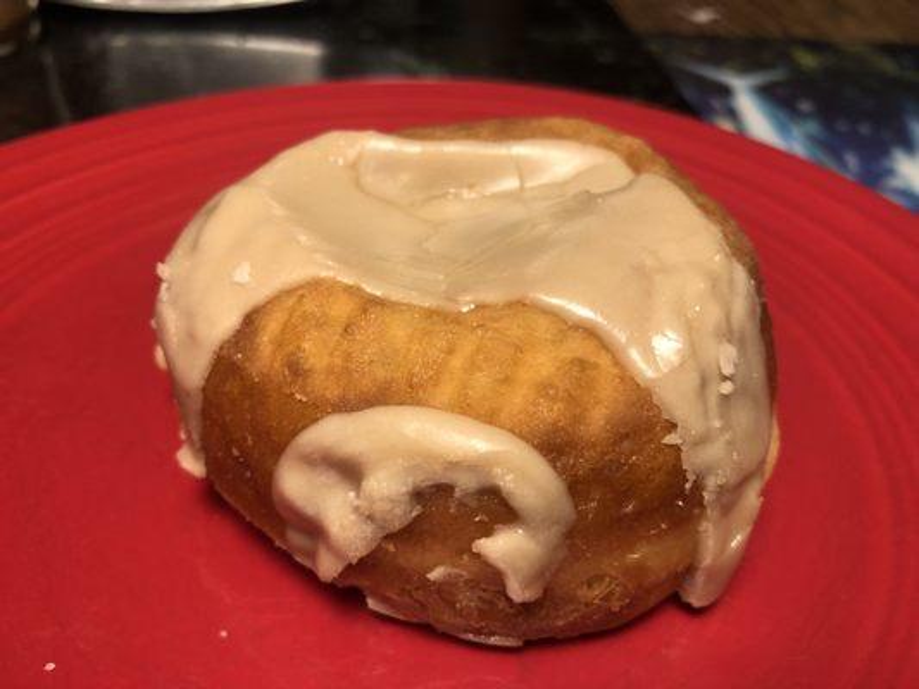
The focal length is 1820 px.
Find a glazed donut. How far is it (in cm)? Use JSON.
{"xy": [481, 372], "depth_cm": 25.0}
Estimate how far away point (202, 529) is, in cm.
27.7
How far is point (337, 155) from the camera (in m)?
0.289
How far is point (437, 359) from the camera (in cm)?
25.1
